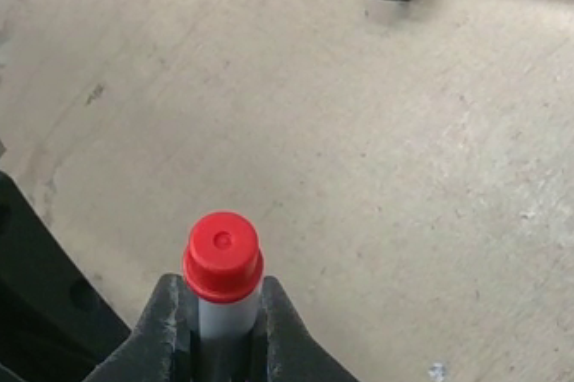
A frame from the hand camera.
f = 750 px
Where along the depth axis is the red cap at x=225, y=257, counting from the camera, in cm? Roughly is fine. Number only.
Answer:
10
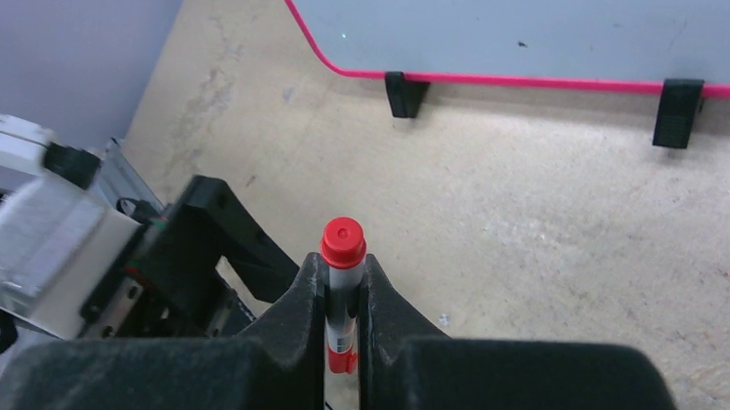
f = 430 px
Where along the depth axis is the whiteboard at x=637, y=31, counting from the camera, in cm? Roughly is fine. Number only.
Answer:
17
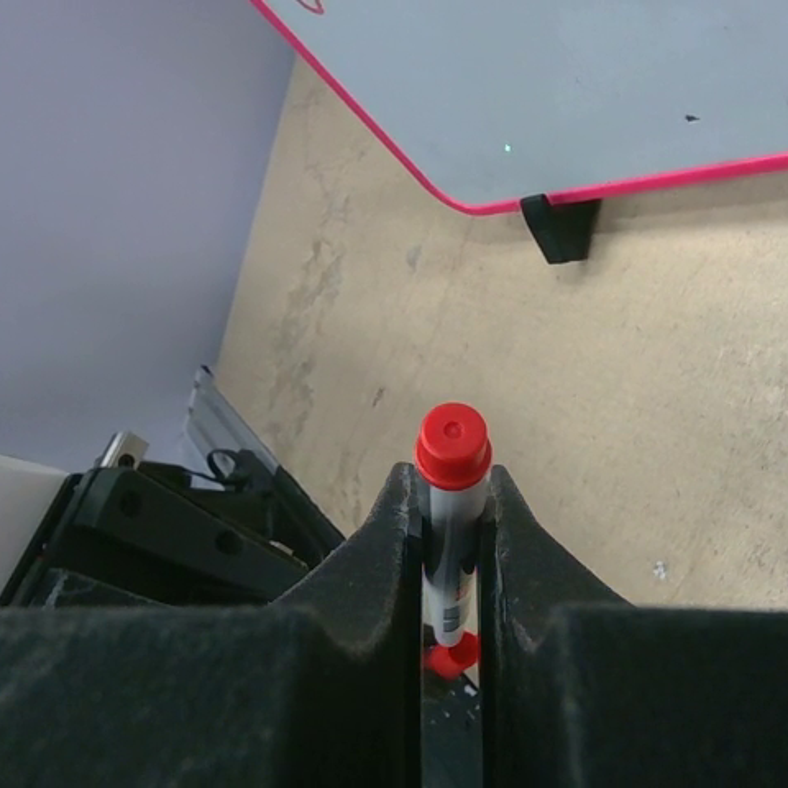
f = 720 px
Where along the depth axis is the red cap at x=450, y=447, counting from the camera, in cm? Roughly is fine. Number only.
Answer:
10
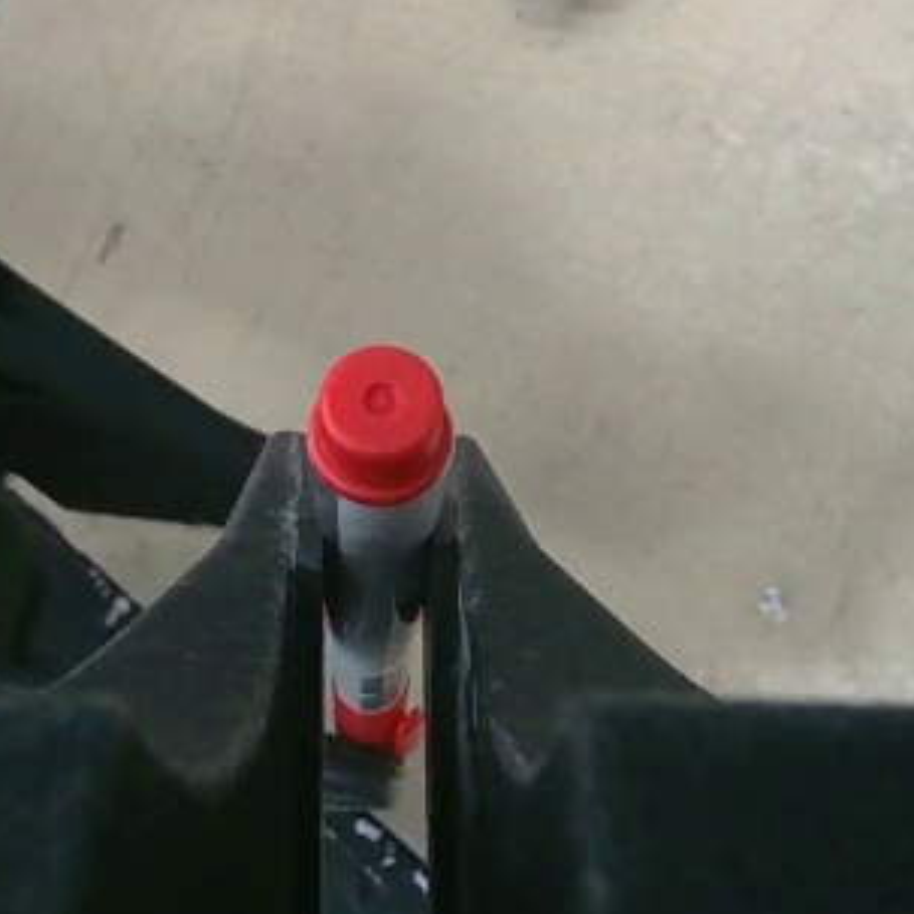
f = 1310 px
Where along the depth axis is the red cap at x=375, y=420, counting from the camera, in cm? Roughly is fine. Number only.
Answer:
10
